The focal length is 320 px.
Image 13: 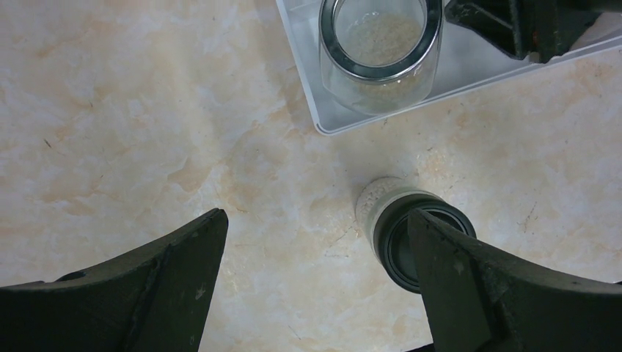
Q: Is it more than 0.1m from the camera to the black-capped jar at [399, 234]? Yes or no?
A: Yes.
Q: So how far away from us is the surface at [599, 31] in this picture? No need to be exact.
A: 0.24m.
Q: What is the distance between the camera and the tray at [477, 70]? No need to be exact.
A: 0.29m.
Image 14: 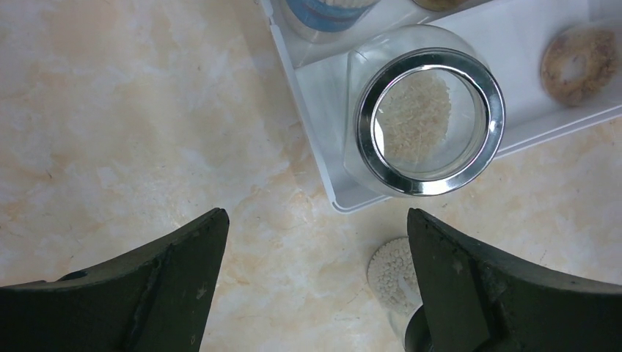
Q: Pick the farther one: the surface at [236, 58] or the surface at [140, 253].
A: The surface at [236, 58].
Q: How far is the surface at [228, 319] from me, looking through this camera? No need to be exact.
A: 0.28m.
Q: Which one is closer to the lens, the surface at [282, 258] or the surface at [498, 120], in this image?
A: The surface at [498, 120].
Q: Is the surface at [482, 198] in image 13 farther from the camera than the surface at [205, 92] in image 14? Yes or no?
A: Yes.
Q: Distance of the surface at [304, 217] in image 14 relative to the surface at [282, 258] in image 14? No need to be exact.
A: 0.04m.
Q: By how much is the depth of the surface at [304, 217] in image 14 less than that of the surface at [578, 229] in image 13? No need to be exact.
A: 0.04m.
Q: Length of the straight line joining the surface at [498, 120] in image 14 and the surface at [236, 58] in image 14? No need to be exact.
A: 0.18m.
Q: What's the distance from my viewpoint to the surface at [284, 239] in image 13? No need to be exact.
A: 0.31m.
